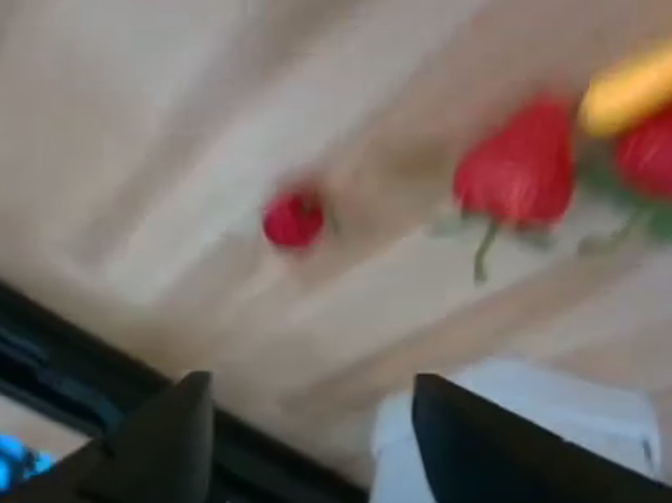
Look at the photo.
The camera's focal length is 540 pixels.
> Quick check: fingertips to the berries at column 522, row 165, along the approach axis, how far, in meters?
0.051 meters
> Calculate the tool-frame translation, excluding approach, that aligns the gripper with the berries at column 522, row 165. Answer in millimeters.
59 millimeters right / 41 millimeters up
